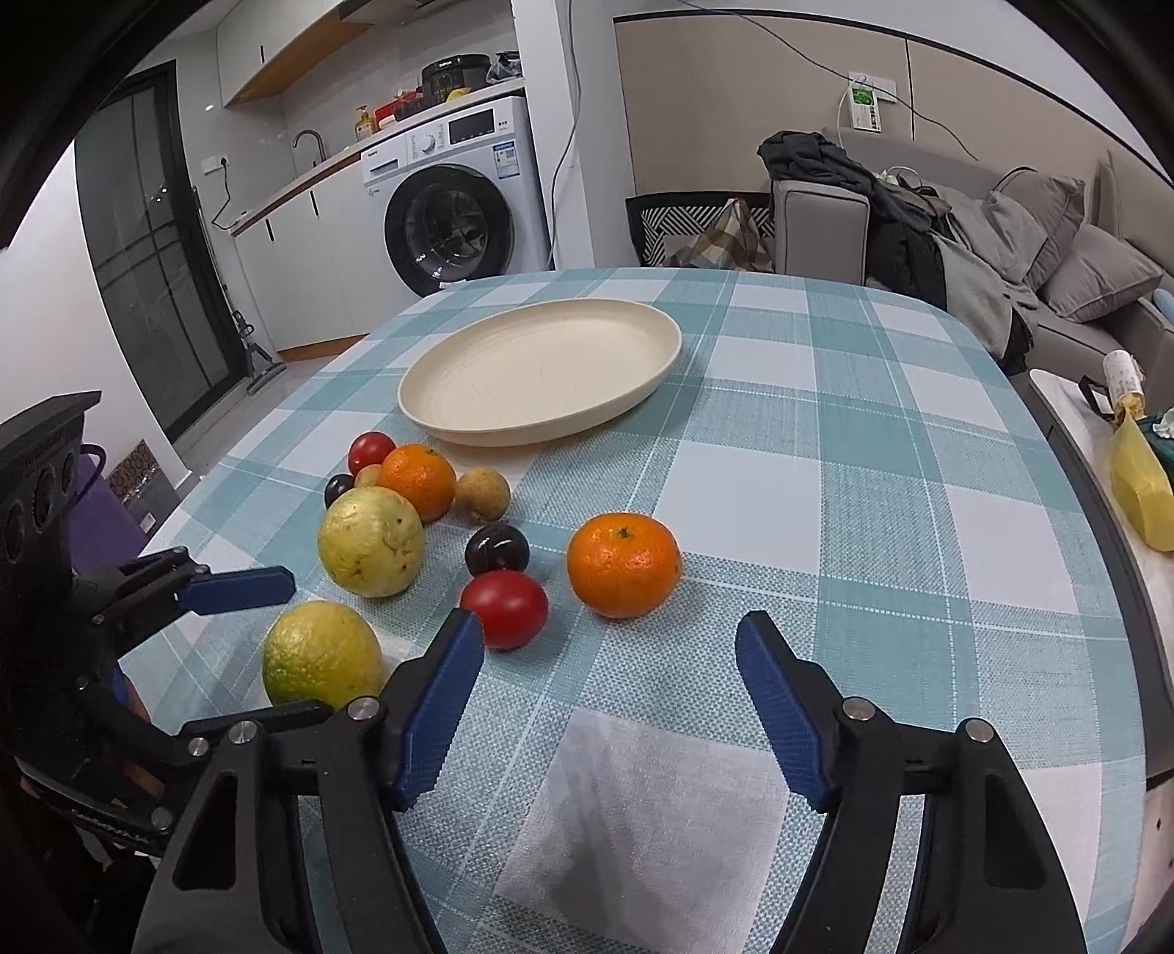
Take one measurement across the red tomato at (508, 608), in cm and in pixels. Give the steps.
Actual size ≈ 2.7 cm
Opposite edges: (485, 573), (529, 639)
Size in pixels = √((529 - 485)² + (639 - 573)²) = 79 px
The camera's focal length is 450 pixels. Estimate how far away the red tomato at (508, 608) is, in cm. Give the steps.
Depth = focal length · actual size / size in pixels = 450 · 2.7 / 79 = 15.4 cm
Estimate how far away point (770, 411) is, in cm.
25.1
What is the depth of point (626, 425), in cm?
25.4
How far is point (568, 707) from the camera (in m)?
0.143
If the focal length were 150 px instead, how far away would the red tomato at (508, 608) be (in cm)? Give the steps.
Depth = focal length · actual size / size in pixels = 150 · 2.7 / 79 = 5.1 cm
